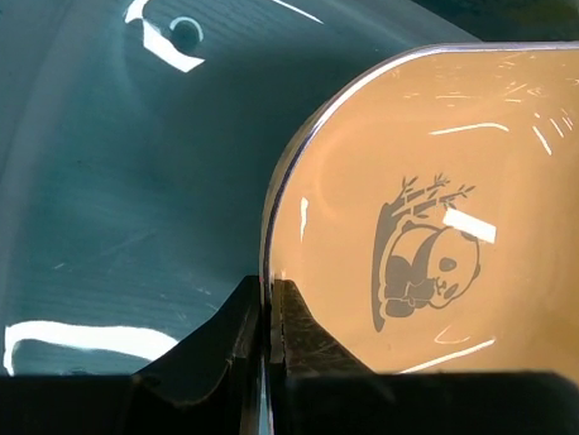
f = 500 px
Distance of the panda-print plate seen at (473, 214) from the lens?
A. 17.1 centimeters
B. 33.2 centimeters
A.
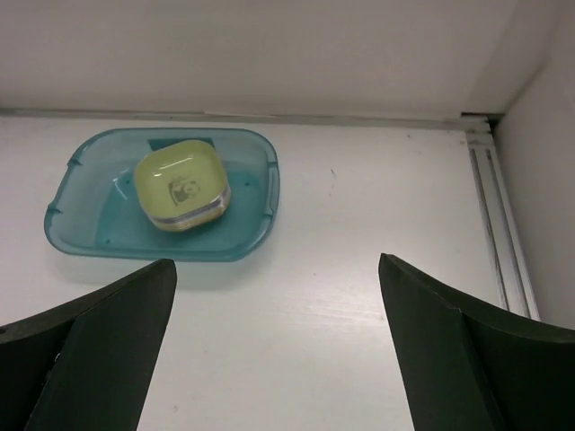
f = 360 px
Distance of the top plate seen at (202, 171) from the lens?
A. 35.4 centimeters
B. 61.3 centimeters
B.
